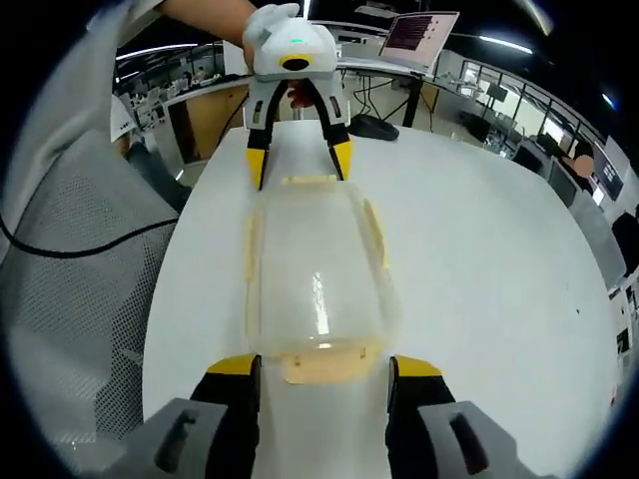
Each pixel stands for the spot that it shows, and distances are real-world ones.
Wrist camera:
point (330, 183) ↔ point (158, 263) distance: 21.5 centimeters
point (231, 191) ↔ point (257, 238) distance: 8.8 centimeters
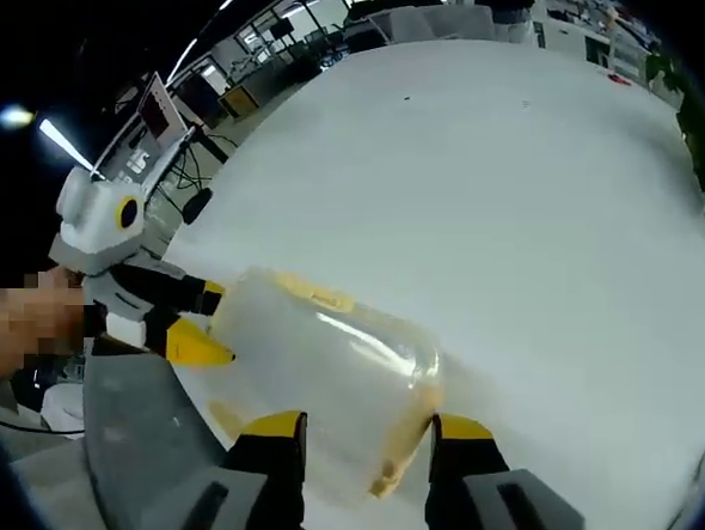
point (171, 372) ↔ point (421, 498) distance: 40.1 centimeters
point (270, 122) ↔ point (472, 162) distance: 60.1 centimeters
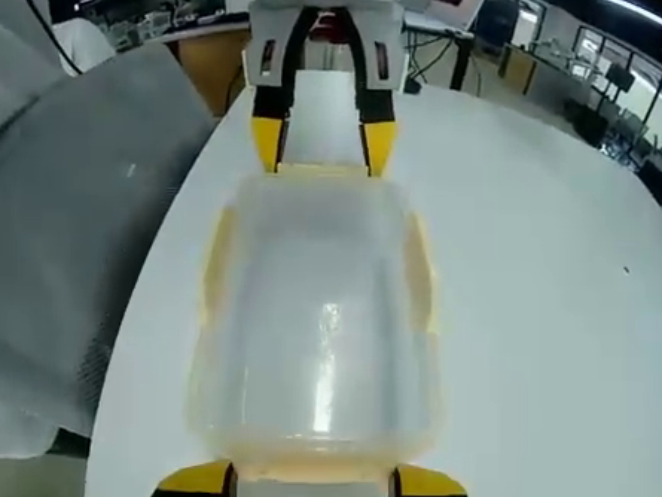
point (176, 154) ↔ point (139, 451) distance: 32.2 centimeters
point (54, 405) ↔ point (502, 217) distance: 44.9 centimeters
